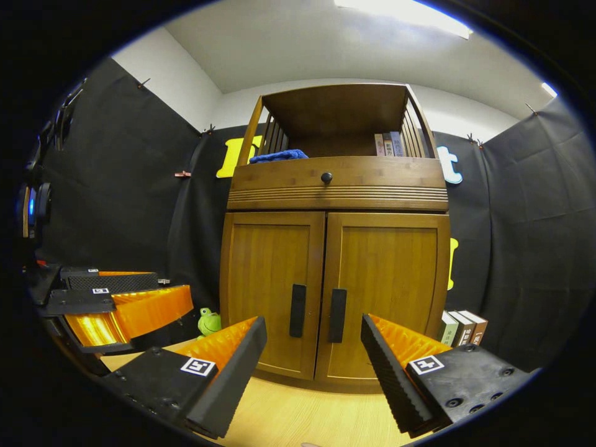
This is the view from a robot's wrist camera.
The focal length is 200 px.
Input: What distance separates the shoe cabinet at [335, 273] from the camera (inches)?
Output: 15.8 in
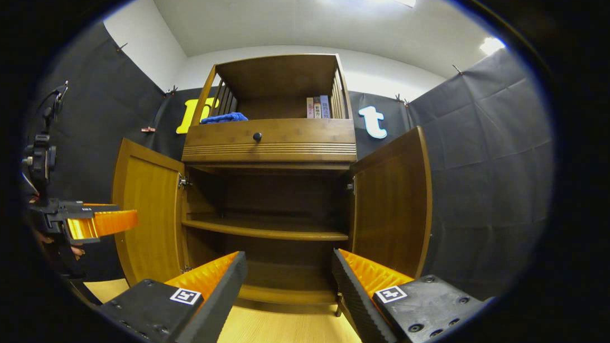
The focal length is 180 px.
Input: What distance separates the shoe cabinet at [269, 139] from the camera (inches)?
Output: 20.0 in
